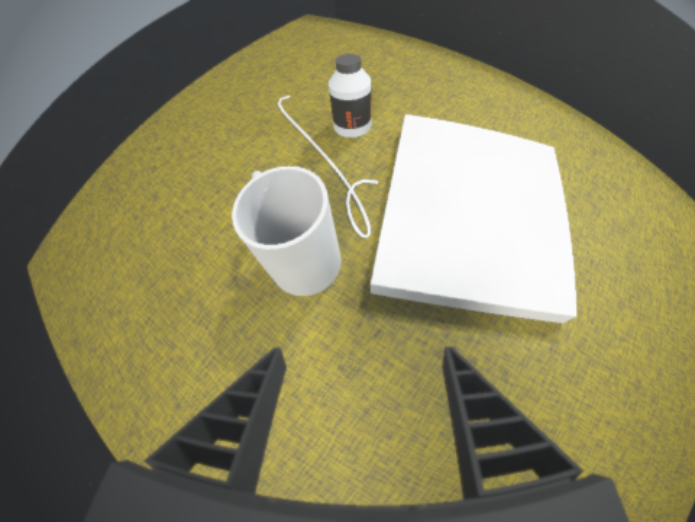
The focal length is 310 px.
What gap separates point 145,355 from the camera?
11.57 inches

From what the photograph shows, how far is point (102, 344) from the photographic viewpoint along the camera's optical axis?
0.30m

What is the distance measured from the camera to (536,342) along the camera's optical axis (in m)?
0.27

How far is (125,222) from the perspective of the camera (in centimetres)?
37.6

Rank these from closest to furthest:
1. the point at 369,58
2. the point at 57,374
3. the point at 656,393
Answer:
the point at 656,393 < the point at 369,58 < the point at 57,374

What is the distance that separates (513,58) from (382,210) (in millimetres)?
543

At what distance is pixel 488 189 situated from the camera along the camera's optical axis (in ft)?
1.03

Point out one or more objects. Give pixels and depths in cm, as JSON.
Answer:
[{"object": "mug", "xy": [285, 218], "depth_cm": 30.7}, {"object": "bottle", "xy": [351, 97], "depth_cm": 33.6}, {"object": "box", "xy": [477, 224], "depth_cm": 29.6}]

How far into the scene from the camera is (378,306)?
0.981 ft

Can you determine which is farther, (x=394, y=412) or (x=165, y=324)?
(x=165, y=324)

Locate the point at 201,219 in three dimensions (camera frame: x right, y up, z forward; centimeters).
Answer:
(-18.5, 5.1, 36.1)

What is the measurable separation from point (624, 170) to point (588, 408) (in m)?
0.40

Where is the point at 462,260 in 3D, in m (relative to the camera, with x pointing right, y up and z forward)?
(0.109, 0.001, 0.281)

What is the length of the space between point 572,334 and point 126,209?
611 millimetres

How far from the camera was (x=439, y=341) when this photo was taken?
27.9 centimetres

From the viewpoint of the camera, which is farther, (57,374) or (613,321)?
(57,374)

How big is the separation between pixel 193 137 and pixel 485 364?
20.26 inches

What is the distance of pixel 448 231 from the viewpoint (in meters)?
0.29
